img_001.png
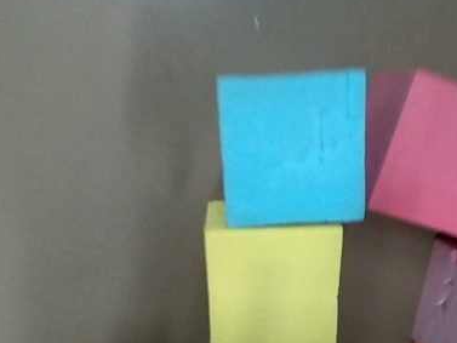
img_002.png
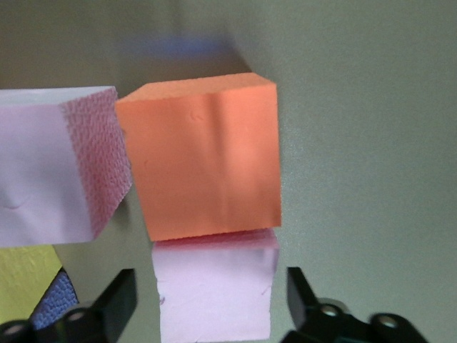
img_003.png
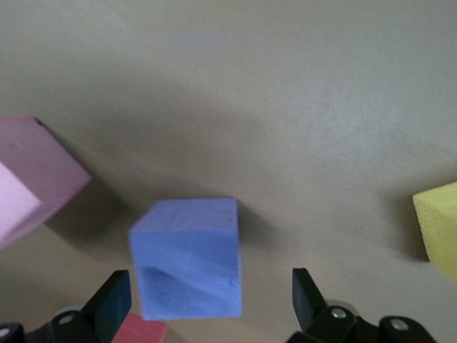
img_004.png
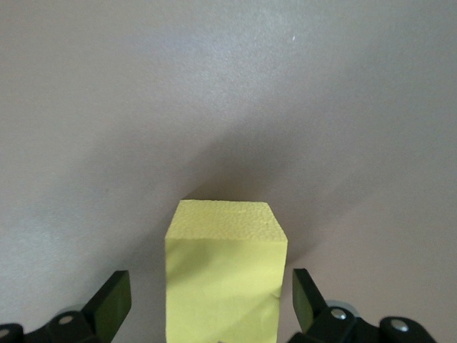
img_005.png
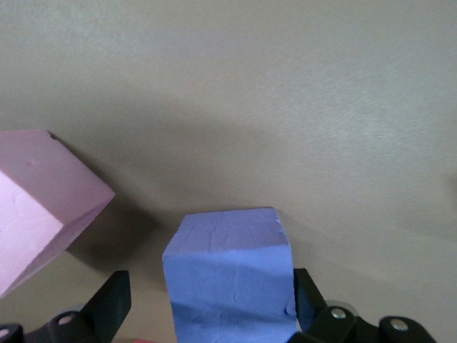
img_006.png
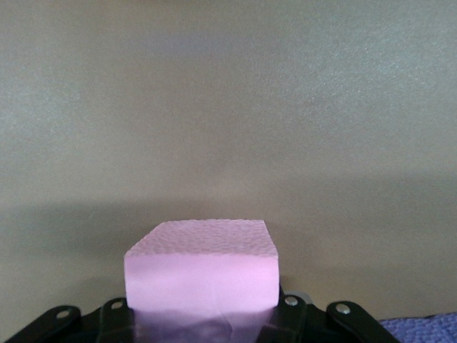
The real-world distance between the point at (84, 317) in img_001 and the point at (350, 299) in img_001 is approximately fifteen centimetres.
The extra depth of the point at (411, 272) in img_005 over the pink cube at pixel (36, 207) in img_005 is six centimetres.
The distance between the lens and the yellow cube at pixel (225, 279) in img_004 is thirteen centimetres.
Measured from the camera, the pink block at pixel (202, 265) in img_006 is ten centimetres away.
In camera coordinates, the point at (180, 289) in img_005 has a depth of thirteen centimetres.
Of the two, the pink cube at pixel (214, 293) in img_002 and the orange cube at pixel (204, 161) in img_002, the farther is the pink cube.
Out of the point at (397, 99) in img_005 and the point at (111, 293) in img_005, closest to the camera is the point at (111, 293) in img_005.
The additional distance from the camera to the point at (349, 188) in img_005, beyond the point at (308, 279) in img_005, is four centimetres.
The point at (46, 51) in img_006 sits sixteen centimetres from the camera.
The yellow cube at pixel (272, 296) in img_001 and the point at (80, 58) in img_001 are fifteen centimetres apart.
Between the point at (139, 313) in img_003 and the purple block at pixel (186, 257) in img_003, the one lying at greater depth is the point at (139, 313) in img_003.
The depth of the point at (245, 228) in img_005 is fifteen centimetres.
